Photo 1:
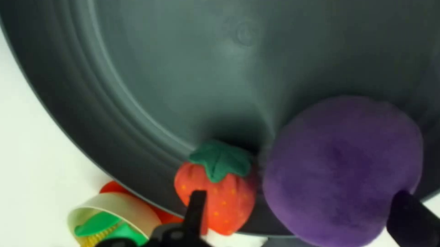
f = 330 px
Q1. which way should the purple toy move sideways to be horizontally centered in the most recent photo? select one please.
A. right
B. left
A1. B. left

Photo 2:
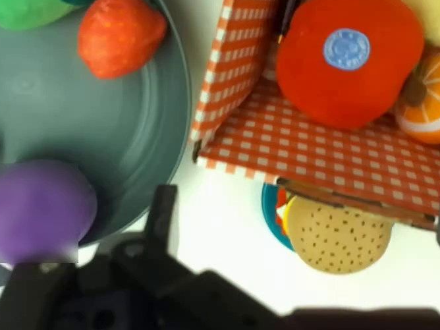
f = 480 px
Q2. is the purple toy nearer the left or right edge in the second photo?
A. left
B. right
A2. A. left

